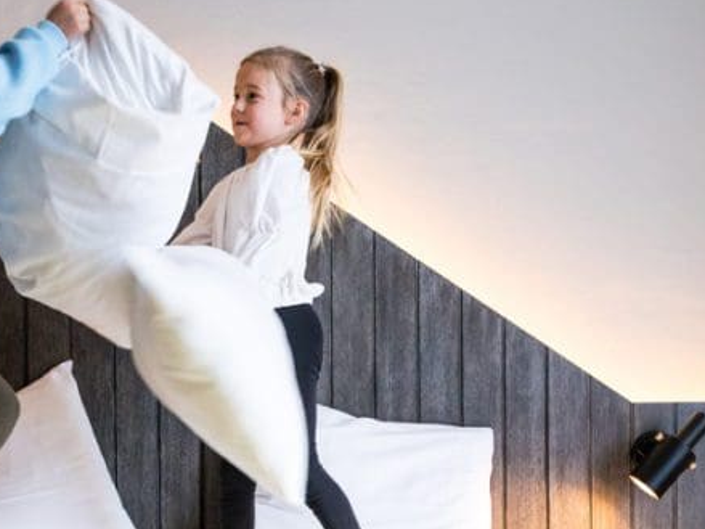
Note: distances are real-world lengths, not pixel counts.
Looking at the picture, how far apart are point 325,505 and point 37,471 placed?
750mm

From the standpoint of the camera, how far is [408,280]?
3.25m

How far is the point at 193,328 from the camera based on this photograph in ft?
6.96

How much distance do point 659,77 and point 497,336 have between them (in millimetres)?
754

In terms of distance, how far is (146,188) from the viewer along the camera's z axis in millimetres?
2239

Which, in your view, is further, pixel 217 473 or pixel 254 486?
pixel 217 473

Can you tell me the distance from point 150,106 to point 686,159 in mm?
1655

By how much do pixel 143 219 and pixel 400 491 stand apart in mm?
1037

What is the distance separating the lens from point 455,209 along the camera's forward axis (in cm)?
343

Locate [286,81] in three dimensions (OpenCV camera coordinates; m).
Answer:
(-0.13, -0.35, 2.84)

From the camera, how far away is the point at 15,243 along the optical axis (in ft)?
7.56

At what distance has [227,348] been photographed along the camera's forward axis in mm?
2147

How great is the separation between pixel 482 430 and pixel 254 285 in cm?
100

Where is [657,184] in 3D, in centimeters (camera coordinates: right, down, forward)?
(70, -18, 351)

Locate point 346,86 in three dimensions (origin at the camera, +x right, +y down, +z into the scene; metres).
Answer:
(-0.02, -0.40, 3.36)

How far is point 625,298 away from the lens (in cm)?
347

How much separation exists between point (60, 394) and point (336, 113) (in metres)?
0.83

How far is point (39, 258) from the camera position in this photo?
227 cm

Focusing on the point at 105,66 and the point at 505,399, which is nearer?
the point at 105,66

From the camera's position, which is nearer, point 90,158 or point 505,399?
point 90,158

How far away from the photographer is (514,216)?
11.3 feet
